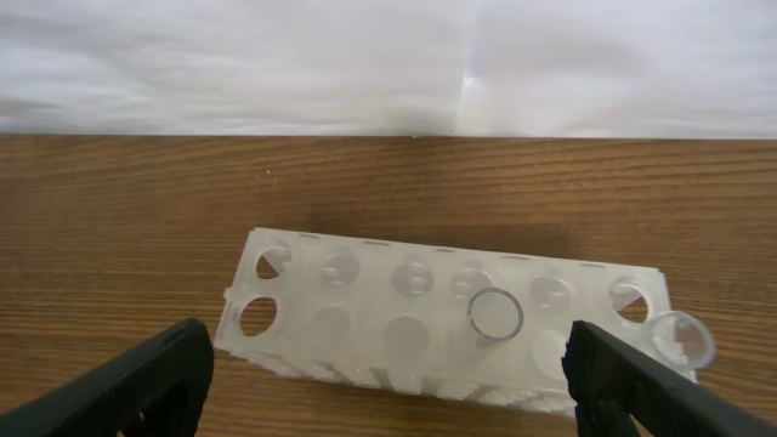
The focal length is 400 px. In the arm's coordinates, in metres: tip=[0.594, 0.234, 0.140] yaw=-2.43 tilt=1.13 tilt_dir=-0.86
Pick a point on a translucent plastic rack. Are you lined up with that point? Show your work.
Translucent plastic rack: at (417, 319)
Going straight down, the gripper lands at: (402, 381)
Offset right in the image ≈ 0.005 m
Offset up in the image ≈ 0.023 m
Image right, in the arm's axes = (cos(yaw), sin(yaw)) = (cos(-2.43), sin(-2.43)) = (-0.757, -0.653)
Image up, in the arm's axes = (-sin(yaw), cos(yaw)) = (0.653, -0.757)
Move = offset right × image right + offset up × image up = 0.005 × (-0.757, -0.653) + 0.023 × (0.653, -0.757) = (0.011, -0.021) m
New position = tip + move = (0.594, 0.234) + (0.011, -0.021) = (0.605, 0.213) m
Distance to move = √(0.011² + (-0.021)²) = 0.024 m
Lined up (within 0.02 m)? 0.024 ≥ 0.02, so no
